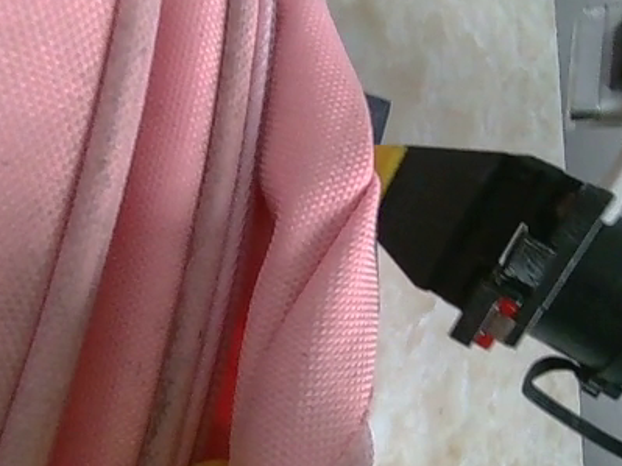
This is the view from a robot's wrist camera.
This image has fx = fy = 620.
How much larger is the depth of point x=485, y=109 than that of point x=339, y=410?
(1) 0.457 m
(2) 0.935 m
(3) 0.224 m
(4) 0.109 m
1

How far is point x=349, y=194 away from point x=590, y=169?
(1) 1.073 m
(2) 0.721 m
2

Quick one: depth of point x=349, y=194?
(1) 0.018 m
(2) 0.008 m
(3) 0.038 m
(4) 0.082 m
4

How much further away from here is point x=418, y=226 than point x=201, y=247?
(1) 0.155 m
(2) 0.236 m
1

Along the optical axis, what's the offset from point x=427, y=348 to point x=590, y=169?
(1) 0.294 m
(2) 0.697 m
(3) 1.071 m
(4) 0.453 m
1

